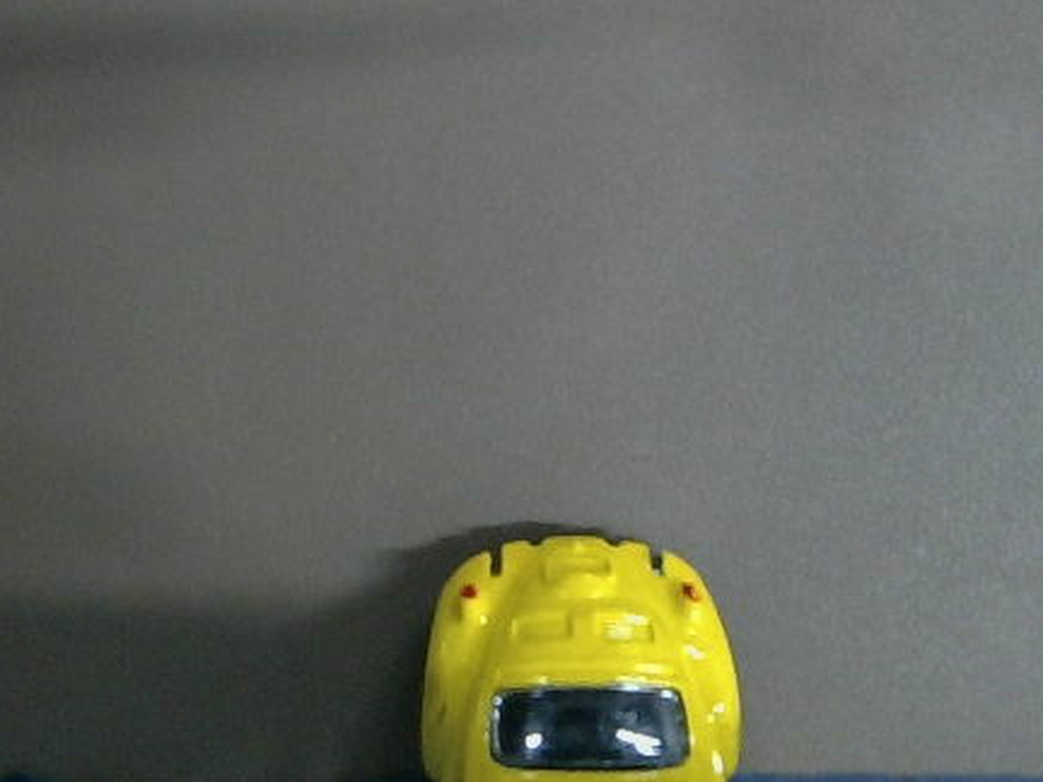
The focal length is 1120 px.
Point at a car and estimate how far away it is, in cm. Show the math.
Position in the image: (580, 689)
Edges: (423, 720), (739, 720)
Span in the image = 739 - 423 = 316 px
Physical span ≈ 4.5 cm
Distance from the camera = focal length × physical span / span in the image = 1120 × 4.5 / 316 = 15.9 cm
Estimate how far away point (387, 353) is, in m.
0.185
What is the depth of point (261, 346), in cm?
18.5
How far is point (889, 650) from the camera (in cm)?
18.2
